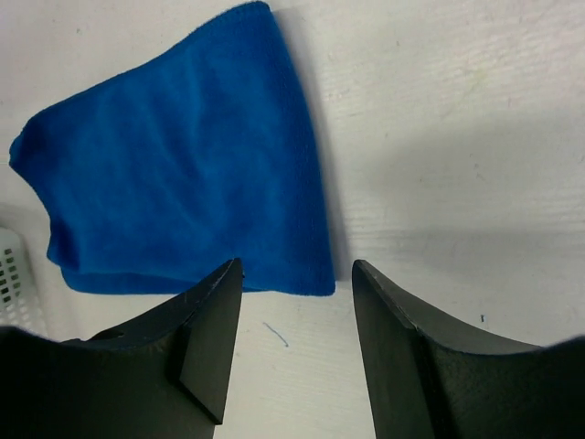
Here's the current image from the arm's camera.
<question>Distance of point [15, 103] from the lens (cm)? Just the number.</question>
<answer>35.1</answer>
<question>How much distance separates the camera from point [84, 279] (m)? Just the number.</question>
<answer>0.334</answer>
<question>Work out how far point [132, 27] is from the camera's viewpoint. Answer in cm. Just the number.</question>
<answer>24.7</answer>
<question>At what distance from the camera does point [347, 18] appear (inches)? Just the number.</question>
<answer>6.9</answer>
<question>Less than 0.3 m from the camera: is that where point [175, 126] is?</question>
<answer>yes</answer>
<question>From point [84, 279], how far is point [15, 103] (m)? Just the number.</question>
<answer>0.189</answer>
